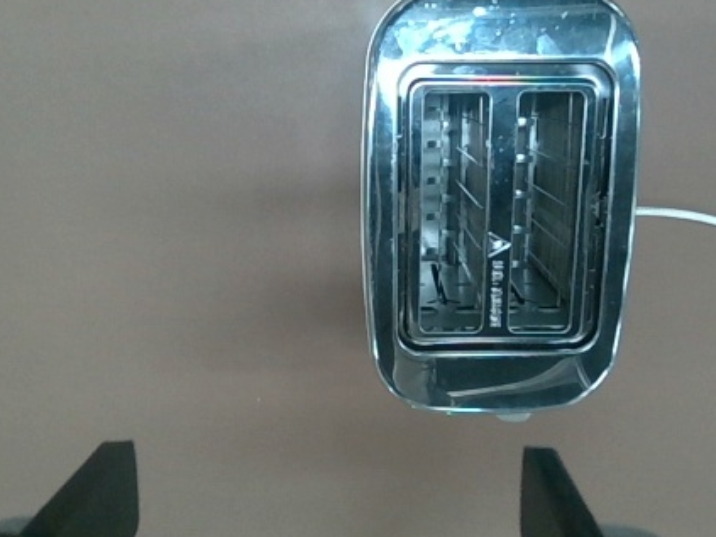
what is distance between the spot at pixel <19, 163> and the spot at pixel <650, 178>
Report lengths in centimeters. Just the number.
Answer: 52.8
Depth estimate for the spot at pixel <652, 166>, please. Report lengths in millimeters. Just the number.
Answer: 535
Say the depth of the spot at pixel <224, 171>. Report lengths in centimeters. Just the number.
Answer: 54.6
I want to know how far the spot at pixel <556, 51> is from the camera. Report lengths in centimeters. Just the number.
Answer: 33.7
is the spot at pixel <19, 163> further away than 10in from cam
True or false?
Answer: True.
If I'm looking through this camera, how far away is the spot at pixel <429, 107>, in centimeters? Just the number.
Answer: 41.7
